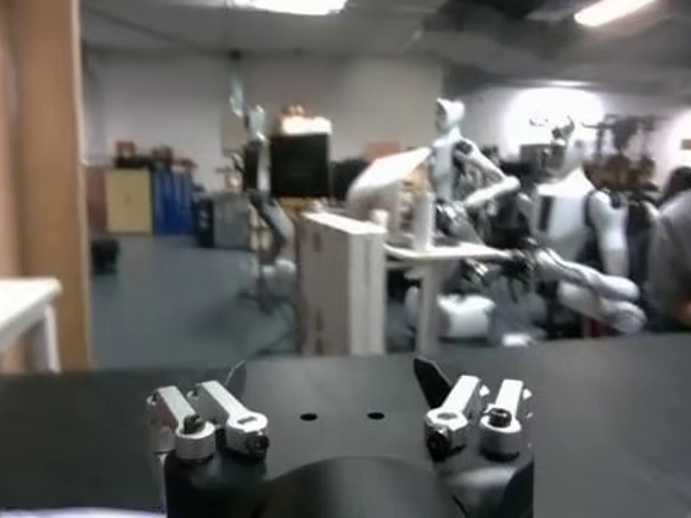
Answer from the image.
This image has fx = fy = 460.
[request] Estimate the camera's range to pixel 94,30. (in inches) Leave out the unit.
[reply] 248.8
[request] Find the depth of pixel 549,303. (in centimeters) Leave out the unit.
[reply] 224.4
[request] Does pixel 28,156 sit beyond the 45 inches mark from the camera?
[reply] yes
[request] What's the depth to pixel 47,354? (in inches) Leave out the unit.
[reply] 41.0
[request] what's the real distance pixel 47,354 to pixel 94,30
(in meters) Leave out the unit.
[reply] 6.942
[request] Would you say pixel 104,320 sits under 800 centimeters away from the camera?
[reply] yes
